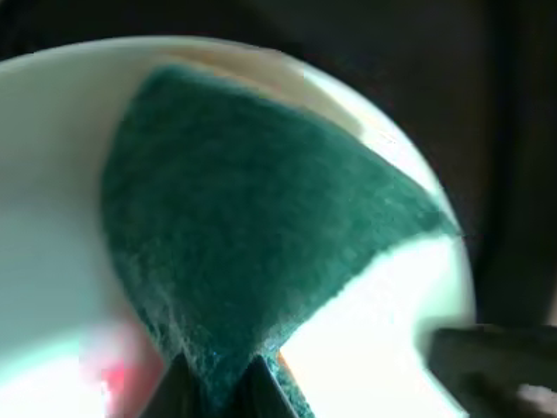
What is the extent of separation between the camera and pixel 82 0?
0.305 feet

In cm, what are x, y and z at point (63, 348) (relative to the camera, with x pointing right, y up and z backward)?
(-4.7, -3.1, -9.5)

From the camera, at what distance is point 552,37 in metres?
0.19

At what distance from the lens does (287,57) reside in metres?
0.12

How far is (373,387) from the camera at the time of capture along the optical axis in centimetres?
15.1

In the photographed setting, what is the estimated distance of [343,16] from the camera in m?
0.13

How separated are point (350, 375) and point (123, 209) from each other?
0.304 ft

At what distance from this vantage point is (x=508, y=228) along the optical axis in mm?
193

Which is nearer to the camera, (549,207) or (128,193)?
(128,193)

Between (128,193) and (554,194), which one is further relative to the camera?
(554,194)

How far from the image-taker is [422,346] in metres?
0.16

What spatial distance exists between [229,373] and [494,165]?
14.7 cm

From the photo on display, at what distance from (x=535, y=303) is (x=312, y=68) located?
0.456ft

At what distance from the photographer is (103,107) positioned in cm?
9.0

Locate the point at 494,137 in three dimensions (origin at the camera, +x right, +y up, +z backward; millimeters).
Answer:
(80, 27, -183)

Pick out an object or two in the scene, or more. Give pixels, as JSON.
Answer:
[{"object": "green sponge", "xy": [256, 217]}]

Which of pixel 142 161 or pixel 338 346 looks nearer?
pixel 142 161

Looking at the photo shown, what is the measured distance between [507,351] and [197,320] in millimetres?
92
